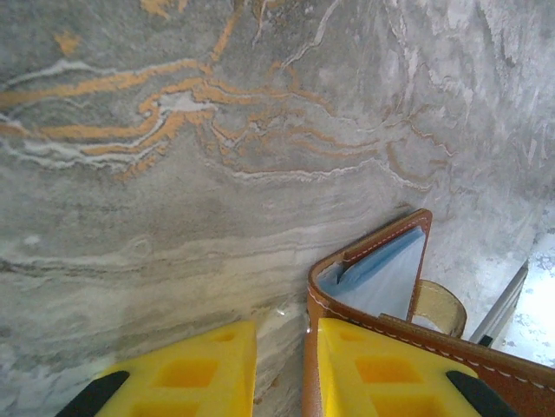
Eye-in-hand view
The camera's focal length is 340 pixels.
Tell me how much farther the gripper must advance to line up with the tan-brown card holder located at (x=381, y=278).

0.032 m

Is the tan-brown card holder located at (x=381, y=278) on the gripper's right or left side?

right

